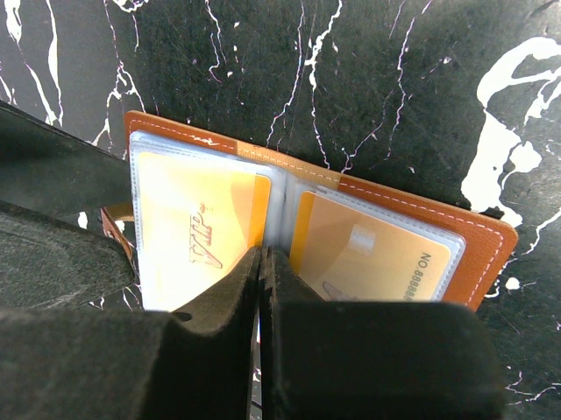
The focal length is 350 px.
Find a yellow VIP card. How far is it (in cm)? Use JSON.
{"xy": [353, 255], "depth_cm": 12.4}
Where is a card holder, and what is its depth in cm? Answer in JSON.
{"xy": [489, 240], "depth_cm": 10.6}
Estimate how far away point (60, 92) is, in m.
0.173
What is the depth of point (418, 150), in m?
0.110
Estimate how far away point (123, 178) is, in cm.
14.3
